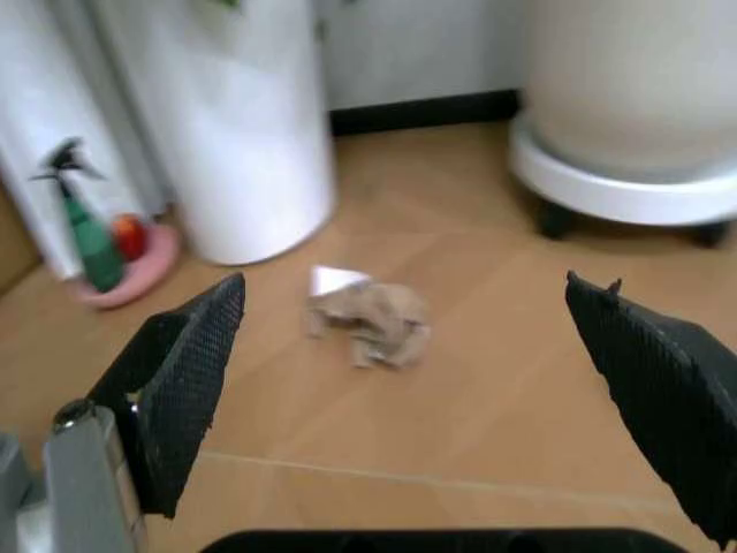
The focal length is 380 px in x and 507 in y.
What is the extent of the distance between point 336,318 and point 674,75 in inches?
20.89

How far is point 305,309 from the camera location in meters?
0.660

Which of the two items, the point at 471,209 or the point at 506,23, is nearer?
the point at 471,209

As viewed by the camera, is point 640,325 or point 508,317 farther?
point 508,317

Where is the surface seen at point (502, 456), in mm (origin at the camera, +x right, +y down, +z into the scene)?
(163, 157, 436)

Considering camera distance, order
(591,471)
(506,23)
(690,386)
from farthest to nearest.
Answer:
(506,23) > (591,471) > (690,386)

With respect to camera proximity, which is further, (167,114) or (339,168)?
(339,168)

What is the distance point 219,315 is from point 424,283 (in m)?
0.570

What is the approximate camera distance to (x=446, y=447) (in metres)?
0.455

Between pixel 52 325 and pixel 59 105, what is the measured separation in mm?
335

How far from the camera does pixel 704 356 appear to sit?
0.080 meters

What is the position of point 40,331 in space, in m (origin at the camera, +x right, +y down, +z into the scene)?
(-0.661, 0.078, 0.745)

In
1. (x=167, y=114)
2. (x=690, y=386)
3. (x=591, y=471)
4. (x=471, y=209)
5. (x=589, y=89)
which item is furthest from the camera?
(x=471, y=209)

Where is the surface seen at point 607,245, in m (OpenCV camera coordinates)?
(0.423, -0.044, 0.640)

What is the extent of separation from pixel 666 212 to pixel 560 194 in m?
0.145

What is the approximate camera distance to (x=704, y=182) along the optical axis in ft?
1.745

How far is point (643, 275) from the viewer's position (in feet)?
1.909

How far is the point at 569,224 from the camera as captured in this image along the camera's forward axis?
673 millimetres

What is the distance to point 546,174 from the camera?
0.633 m

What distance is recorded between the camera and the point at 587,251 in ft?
2.097

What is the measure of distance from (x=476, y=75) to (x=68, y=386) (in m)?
1.060

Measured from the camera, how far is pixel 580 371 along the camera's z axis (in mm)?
491

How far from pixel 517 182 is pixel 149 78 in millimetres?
739
